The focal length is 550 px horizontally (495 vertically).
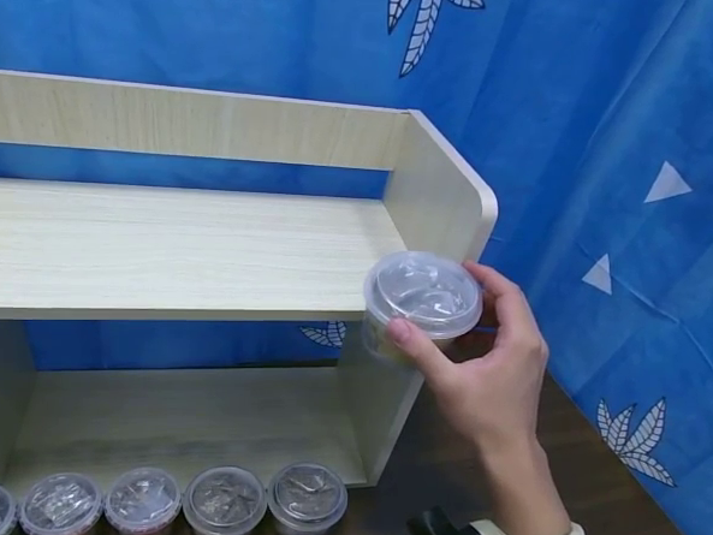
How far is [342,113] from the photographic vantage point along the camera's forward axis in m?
0.52

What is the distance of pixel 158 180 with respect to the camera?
21.55 inches

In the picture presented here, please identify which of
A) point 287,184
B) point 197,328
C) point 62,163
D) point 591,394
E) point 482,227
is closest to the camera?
point 482,227

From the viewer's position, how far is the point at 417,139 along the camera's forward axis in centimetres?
51.7

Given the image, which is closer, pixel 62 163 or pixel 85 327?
pixel 62 163

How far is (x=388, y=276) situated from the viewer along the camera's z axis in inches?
14.66

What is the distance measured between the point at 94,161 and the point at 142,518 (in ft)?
1.20

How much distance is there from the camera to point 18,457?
0.53 metres

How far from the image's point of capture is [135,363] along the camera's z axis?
685 millimetres

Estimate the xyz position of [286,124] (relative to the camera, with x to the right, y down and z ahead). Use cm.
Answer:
(-6.3, -14.1, 51.6)

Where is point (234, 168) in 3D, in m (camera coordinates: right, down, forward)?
(-0.126, -0.112, 0.578)

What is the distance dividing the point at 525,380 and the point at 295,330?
440 millimetres

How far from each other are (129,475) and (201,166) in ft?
1.13

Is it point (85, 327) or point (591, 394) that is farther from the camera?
point (591, 394)

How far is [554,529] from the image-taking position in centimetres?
33.0

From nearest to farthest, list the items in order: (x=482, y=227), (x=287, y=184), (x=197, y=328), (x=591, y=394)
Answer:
(x=482, y=227), (x=287, y=184), (x=197, y=328), (x=591, y=394)

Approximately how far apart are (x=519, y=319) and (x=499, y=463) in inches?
3.95

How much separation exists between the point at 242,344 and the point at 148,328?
0.12 m

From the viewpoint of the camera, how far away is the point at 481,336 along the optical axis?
0.42 metres

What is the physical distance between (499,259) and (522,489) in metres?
0.47

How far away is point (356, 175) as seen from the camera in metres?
0.61

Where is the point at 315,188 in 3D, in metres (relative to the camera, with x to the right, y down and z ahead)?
(-0.045, -0.095, 0.623)

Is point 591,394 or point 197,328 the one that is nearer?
point 197,328
